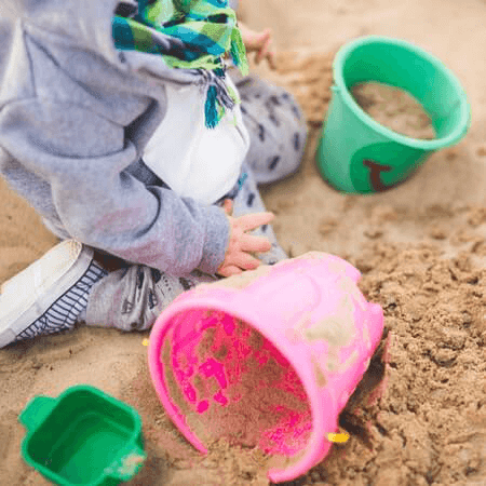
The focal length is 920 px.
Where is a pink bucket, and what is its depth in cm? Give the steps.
Pixel: (267, 359)
Edges: (167, 410), (377, 305)
Apparent size = √((377 − 167)² + (410 − 305)²) = 235 px
Actual size ≈ 19.0 cm
Distance = focal length × actual size ÷ apparent size = 920 × 19.0 ÷ 235 = 74.4 cm
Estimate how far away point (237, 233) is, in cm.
80.5
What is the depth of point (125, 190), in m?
0.723
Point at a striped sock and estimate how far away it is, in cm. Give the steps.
Pixel: (66, 306)
Edges: (14, 341), (104, 269)
Apparent size = √((104 − 14)² + (341 − 269)²) = 115 px
Actual size ≈ 10.2 cm
Distance = focal length × actual size ÷ apparent size = 920 × 10.2 ÷ 115 = 81.6 cm
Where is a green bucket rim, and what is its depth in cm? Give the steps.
Pixel: (390, 132)
Edges: (338, 52), (464, 134)
Apparent size = √((464 − 338)² + (134 − 52)²) = 150 px
Actual size ≈ 14.6 cm
Distance = focal length × actual size ÷ apparent size = 920 × 14.6 ÷ 150 = 89.5 cm
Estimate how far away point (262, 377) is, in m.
0.780
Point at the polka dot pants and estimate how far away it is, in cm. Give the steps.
Pixel: (267, 148)
Edges: (262, 260), (271, 85)
Apparent size = √((271 − 262)² + (260 − 85)²) = 175 px
Actual size ≈ 18.4 cm
Distance = focal length × actual size ÷ apparent size = 920 × 18.4 ÷ 175 = 96.7 cm
